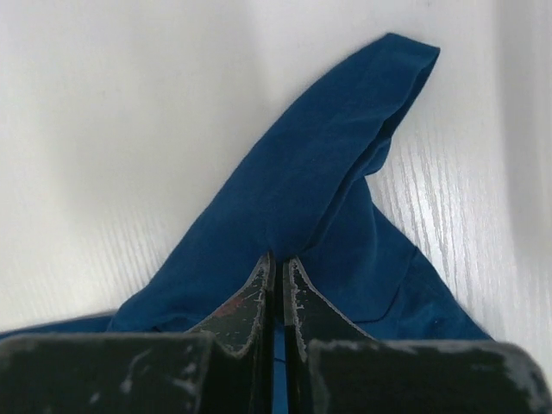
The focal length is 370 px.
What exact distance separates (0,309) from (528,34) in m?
0.34

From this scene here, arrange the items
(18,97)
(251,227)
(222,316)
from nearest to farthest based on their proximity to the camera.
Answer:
(222,316)
(251,227)
(18,97)

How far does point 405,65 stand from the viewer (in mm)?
176

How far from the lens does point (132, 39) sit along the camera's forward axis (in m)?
0.20

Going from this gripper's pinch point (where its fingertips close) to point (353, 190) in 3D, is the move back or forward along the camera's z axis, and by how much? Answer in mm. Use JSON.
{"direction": "forward", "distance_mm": 39}

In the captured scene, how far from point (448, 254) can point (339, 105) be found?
100 millimetres

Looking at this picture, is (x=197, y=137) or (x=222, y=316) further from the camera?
(x=197, y=137)

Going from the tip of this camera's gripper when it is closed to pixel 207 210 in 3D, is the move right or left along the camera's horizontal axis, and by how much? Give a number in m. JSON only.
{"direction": "left", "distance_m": 0.039}

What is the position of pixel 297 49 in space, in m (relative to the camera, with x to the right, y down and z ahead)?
(0.011, -0.080, 0.189)

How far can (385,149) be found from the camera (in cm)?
18.6

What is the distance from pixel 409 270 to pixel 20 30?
0.25 meters

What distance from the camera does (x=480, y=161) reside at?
18.9 centimetres

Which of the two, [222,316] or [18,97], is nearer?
[222,316]

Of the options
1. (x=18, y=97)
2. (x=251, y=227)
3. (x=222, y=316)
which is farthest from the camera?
(x=18, y=97)

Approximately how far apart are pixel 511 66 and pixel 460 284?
0.12m

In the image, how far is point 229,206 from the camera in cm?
19.3

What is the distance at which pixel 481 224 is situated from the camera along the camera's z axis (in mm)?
195

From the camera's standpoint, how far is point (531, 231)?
193 millimetres

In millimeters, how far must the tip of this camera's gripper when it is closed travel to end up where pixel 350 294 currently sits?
61

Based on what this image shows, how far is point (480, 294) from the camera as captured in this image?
0.663ft

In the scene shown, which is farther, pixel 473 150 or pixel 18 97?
pixel 18 97

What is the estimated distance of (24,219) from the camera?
0.23 metres

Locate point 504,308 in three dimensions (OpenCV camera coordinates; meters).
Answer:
(0.128, 0.057, 0.202)

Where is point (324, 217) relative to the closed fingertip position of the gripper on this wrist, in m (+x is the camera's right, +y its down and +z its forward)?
(0.022, -0.016, 0.035)

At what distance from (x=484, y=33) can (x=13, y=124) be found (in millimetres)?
257

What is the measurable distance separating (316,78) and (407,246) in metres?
0.10

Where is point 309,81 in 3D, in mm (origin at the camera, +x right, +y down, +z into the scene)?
(17, -64, 192)
